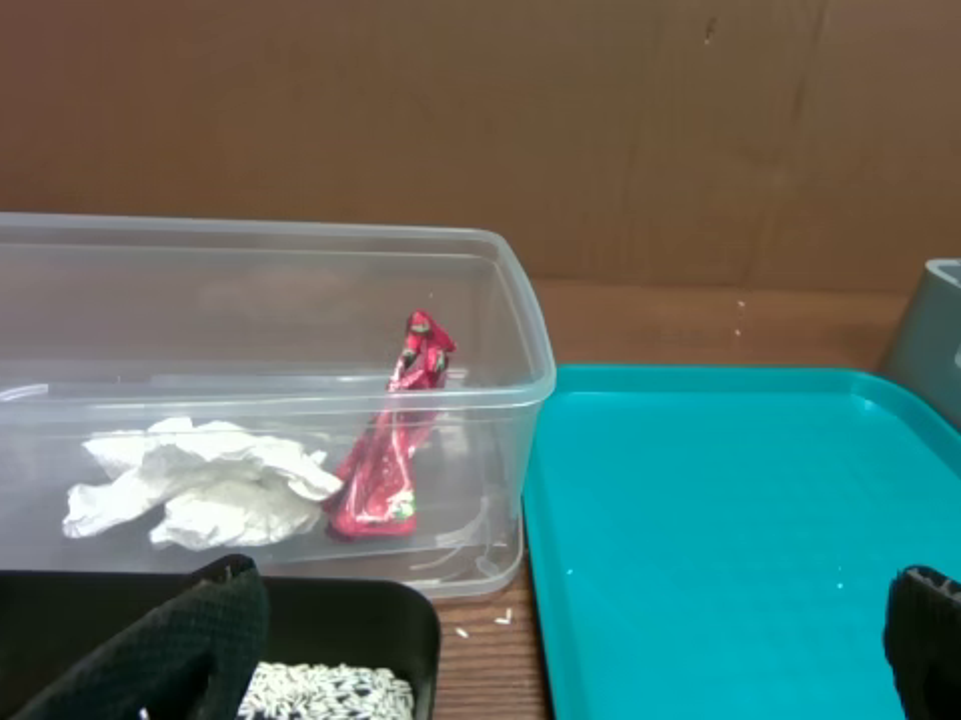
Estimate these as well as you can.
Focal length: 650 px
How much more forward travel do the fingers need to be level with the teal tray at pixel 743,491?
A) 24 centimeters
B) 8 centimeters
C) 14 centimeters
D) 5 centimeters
A
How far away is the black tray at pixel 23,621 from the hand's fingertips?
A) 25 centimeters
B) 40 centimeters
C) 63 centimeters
A
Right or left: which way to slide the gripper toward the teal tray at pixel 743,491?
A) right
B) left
A
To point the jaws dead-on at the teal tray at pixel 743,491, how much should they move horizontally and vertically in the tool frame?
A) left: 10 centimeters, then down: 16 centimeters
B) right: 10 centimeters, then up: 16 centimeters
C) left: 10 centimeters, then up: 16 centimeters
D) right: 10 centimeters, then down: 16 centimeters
D
